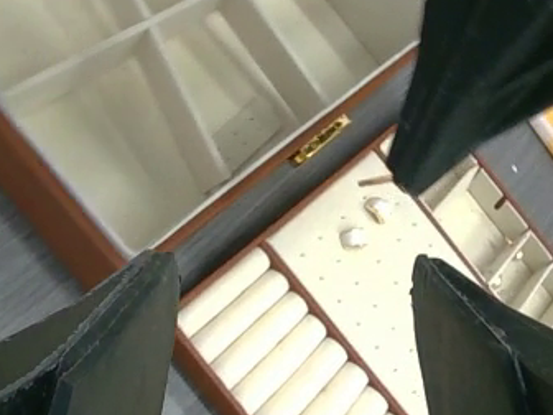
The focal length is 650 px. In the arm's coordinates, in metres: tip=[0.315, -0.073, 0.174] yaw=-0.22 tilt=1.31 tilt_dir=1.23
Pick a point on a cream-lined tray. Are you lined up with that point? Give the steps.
Cream-lined tray: at (300, 335)
Going straight down, the gripper lands at: (143, 364)
Error right in the picture ≈ 0.067 m
Error up in the picture ≈ 0.015 m
Picture right, in the arm's axes = (cos(yaw), sin(yaw)) = (cos(-0.22), sin(-0.22)) = (0.976, -0.218)
Picture up, in the arm's axes = (-sin(yaw), cos(yaw)) = (0.218, 0.976)
Move = error right × picture right + error up × picture up = 0.067 × (0.976, -0.218) + 0.015 × (0.218, 0.976) = (0.069, 0.000) m
Goal = tip + move = (0.315, -0.073) + (0.069, 0.000) = (0.384, -0.073) m
Length of the move = √(0.069² + 0.000²) = 0.069 m
Lined up (within 0.02 m)? 0.069 ≥ 0.02, so no
